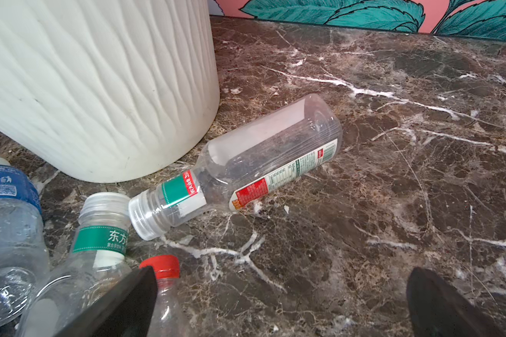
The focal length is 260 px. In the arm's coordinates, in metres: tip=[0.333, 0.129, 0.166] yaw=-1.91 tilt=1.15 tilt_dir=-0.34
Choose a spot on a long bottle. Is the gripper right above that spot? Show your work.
Long bottle: at (268, 152)
Where the gripper would land: (278, 326)
Error right in the image: about -0.008 m
Error up in the image: about 0.120 m
Image right, in the arm's axes = (cos(yaw), sin(yaw)) = (cos(-1.91), sin(-1.91)) = (-0.333, -0.943)
Image up, in the arm's axes = (-sin(yaw), cos(yaw)) = (0.943, -0.333)
Move = error right * image right + error up * image up = -0.008 * (-0.333, -0.943) + 0.120 * (0.943, -0.333) = (0.116, -0.032) m
New position = tip + move = (0.333, 0.129) + (0.116, -0.032) = (0.449, 0.097) m
Distance to move = sqrt(0.116^2 + (-0.032)^2) = 0.120 m
Lined up (within 0.02 m)? 0.120 >= 0.02, so no
